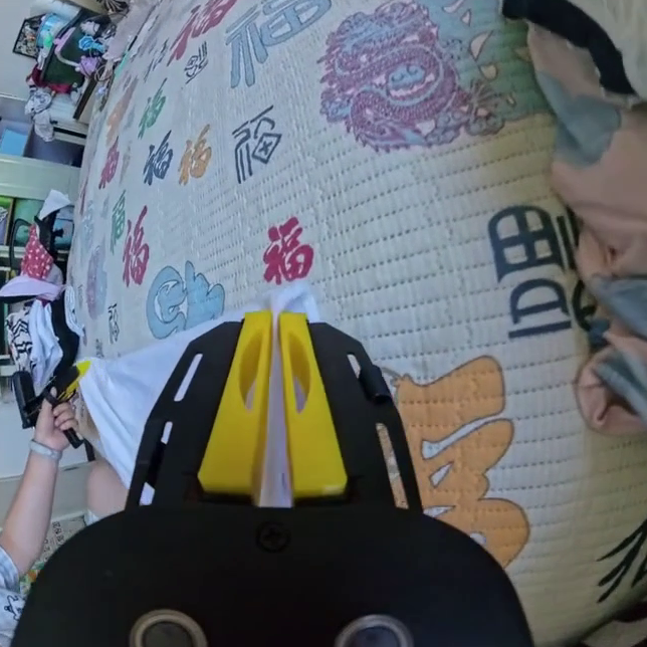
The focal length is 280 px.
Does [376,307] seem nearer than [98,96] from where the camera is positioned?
Yes

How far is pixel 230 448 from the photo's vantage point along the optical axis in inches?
2.49

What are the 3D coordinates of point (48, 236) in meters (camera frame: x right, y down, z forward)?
(-1.204, -0.394, 0.822)

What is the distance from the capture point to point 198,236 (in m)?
0.247

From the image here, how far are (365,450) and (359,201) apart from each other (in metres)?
0.142

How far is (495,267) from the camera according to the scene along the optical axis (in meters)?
0.129

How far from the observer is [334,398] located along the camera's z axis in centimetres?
8.0

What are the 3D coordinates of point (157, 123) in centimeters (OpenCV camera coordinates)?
(-23.5, -30.2, 30.6)

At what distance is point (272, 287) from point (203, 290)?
0.282ft

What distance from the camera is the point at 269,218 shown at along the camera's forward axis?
0.199 meters

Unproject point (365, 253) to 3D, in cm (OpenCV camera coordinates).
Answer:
(2.5, -4.0, 16.2)

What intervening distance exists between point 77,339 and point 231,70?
29.55 inches

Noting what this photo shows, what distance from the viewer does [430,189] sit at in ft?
0.465

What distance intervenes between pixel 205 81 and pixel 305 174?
235 mm

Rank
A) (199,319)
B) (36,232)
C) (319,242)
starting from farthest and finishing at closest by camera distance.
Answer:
(36,232), (199,319), (319,242)

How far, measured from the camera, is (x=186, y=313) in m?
0.257

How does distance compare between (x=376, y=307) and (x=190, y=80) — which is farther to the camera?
(x=190, y=80)

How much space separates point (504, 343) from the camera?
127 millimetres

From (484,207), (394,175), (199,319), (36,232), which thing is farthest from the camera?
(36,232)

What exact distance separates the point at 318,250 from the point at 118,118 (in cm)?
71.7

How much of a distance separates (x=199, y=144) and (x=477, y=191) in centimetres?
27.3

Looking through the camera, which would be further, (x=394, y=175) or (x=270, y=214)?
(x=270, y=214)

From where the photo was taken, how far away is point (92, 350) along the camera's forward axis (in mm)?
478
